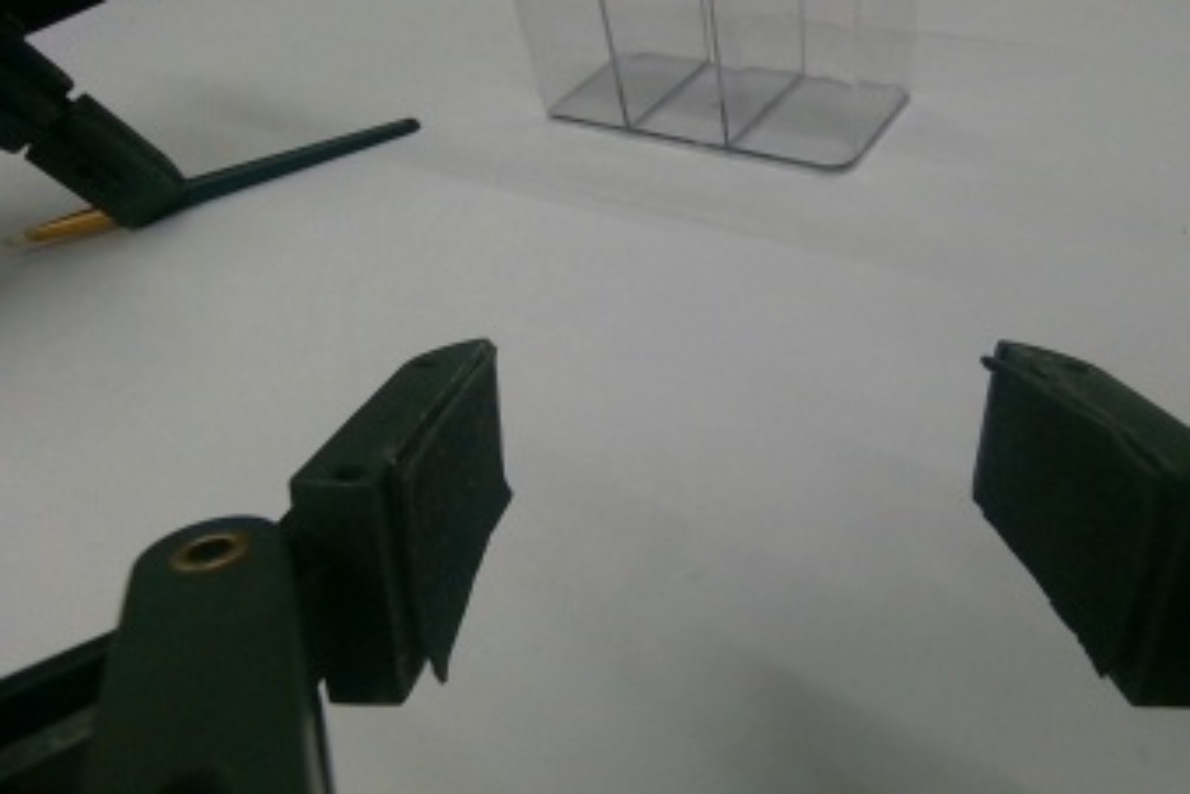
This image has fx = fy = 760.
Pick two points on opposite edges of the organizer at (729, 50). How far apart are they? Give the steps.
True size ≈ 13.2 cm
Edges: (533, 61), (911, 61)
Size in pixels = 911 − 533 = 378 px
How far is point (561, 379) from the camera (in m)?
0.196
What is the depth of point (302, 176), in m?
0.291
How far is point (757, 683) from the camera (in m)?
0.136
